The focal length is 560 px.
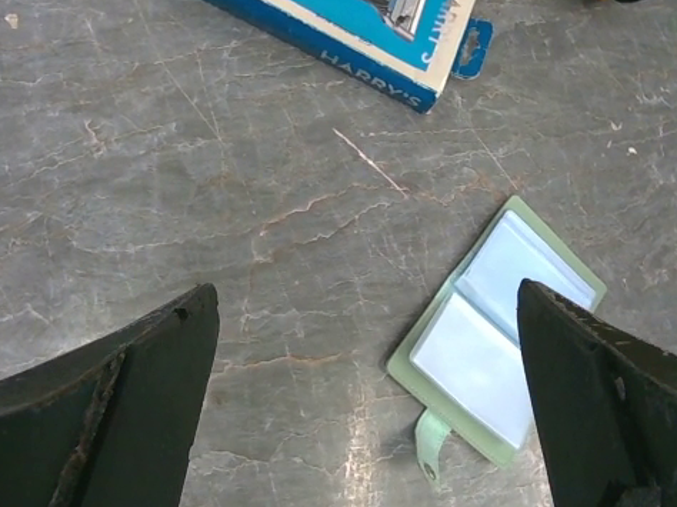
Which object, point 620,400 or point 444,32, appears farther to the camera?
point 444,32

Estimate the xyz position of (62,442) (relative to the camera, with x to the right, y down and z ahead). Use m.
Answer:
(-0.037, 0.025, 0.078)

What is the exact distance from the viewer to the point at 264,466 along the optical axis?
330mm

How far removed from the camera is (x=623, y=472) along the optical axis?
0.284 ft

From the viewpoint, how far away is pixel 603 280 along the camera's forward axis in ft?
1.357

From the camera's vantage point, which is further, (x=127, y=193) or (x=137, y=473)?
(x=127, y=193)

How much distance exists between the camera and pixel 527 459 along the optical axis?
37.3 centimetres

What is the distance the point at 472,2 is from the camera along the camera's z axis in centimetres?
38.3

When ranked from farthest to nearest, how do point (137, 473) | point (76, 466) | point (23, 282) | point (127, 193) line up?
point (127, 193)
point (23, 282)
point (137, 473)
point (76, 466)

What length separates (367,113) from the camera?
15.11 inches

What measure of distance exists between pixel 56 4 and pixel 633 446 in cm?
38.1

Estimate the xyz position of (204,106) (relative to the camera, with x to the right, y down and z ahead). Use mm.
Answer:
(-84, -93, 355)

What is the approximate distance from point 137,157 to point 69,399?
0.282 metres

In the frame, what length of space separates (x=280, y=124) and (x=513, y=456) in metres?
0.263

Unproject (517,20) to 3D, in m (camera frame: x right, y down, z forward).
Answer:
(0.145, -0.188, 0.433)

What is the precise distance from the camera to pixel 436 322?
1.178 feet

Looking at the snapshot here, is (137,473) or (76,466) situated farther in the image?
(137,473)

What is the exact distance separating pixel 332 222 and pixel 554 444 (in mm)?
258

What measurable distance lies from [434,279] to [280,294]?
0.105m

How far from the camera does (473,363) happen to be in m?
0.359

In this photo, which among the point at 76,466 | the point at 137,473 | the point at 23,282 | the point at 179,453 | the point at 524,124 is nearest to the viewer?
the point at 76,466

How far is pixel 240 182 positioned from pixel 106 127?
0.275ft

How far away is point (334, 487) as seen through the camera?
0.338 meters
